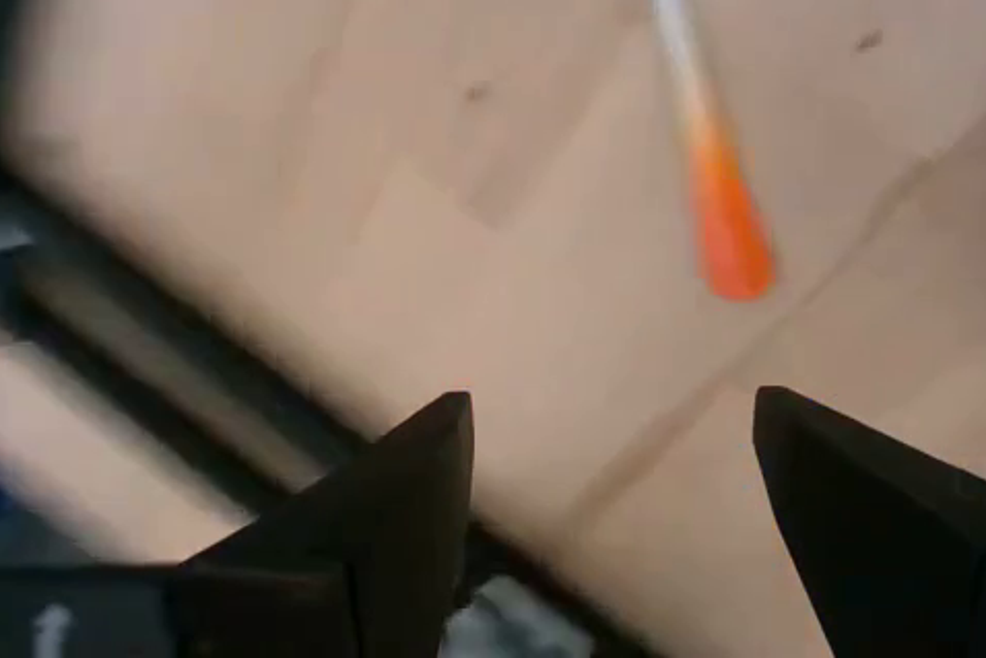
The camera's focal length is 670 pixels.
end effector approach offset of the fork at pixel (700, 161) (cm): 12.3
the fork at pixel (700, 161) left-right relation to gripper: right
